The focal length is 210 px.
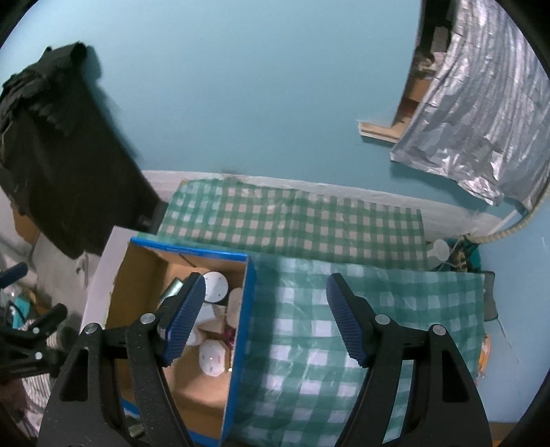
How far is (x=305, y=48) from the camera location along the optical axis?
0.389 m

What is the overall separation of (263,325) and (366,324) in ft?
1.026

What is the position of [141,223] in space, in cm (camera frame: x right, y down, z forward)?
(-70.1, 0.2, 104.0)

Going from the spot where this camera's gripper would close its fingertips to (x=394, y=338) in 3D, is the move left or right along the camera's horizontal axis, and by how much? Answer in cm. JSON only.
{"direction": "right", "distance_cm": 4.8}

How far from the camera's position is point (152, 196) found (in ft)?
3.647

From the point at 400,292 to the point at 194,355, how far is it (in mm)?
418

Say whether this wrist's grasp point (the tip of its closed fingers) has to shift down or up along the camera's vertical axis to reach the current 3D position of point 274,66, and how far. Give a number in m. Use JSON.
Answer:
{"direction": "up", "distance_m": 0.452}

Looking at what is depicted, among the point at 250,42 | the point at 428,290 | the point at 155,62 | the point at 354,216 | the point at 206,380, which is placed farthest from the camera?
the point at 354,216

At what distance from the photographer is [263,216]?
852mm

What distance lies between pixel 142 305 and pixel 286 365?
0.301 metres

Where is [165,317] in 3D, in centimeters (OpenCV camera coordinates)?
(-4.2, 4.0, 7.6)

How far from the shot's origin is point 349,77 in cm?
43.3

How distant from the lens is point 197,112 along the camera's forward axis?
629 millimetres

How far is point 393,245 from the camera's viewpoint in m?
0.744

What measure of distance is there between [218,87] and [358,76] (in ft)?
1.326

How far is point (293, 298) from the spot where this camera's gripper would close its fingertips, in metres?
0.264

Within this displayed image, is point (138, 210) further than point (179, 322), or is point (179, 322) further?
point (138, 210)

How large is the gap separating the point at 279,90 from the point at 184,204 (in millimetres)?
634

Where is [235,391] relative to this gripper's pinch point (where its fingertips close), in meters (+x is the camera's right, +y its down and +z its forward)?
(-0.051, 0.230, 0.126)

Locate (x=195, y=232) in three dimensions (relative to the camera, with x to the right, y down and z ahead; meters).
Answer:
(-0.294, 0.040, 0.846)

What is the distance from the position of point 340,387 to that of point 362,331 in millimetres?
336

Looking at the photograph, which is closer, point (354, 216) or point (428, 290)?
point (428, 290)

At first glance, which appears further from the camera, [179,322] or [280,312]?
[280,312]

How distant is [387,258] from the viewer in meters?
0.728

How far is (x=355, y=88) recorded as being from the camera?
0.454 meters

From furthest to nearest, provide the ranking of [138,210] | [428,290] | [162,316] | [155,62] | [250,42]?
[138,210]
[155,62]
[250,42]
[428,290]
[162,316]

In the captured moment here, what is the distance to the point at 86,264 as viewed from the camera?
1.158 meters
